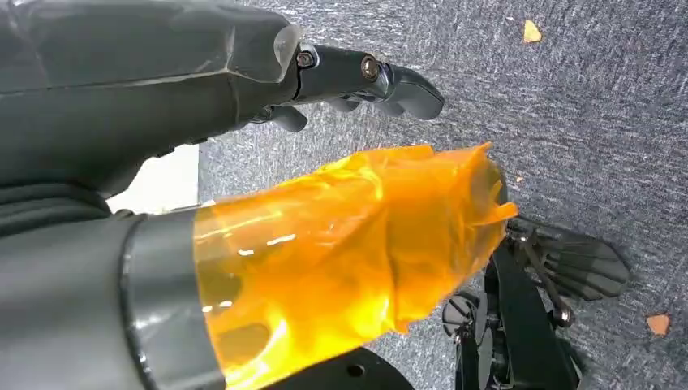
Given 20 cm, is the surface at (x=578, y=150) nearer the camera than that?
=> No.
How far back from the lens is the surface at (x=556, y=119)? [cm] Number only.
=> 54.2
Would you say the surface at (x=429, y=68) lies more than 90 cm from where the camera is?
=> No.
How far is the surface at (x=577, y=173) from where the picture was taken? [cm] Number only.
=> 53.5
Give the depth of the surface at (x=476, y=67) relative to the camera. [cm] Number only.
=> 61.5
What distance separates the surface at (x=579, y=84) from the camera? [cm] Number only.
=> 51.6
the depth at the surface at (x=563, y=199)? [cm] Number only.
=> 55.3
